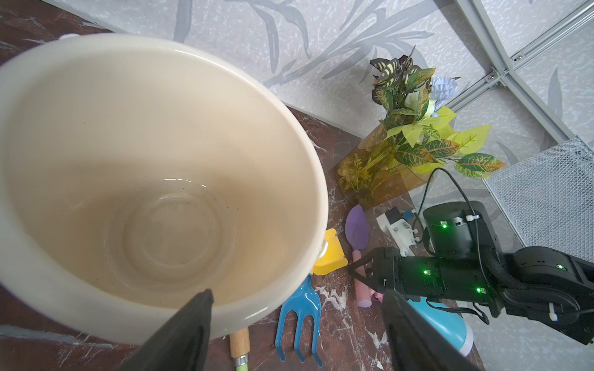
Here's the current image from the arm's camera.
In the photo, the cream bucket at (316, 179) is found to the right of the gripper.
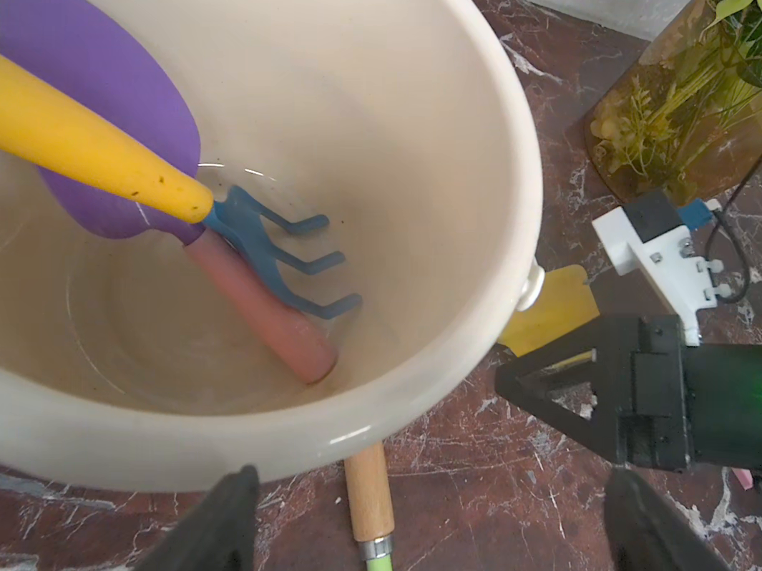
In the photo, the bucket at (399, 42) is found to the left of the gripper.
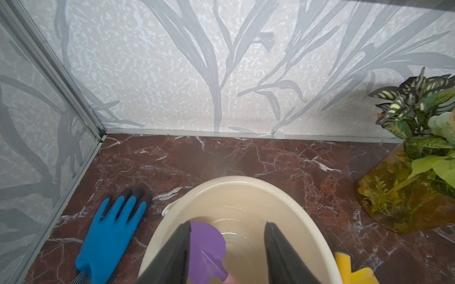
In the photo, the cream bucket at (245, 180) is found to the right of the gripper.
